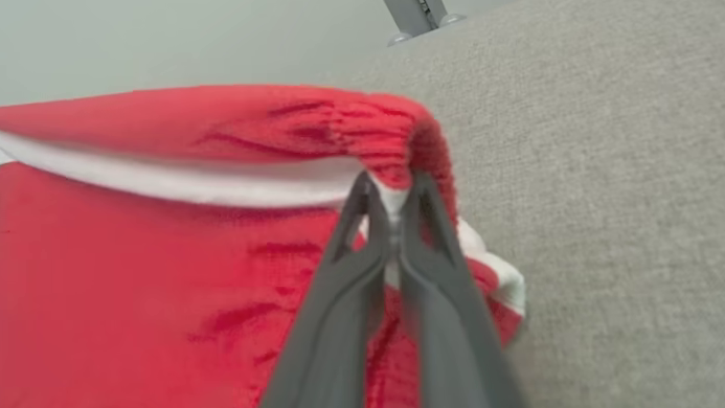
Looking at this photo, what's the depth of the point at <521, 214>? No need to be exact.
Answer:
16 centimetres.
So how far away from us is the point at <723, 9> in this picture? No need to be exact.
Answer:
It's 18 centimetres away.
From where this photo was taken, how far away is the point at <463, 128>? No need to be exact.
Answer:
I'd estimate 21 centimetres.
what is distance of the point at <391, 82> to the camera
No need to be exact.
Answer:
The depth is 28 centimetres.
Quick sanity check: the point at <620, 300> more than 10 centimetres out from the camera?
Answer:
yes
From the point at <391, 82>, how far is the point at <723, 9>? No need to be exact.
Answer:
roughly 16 centimetres
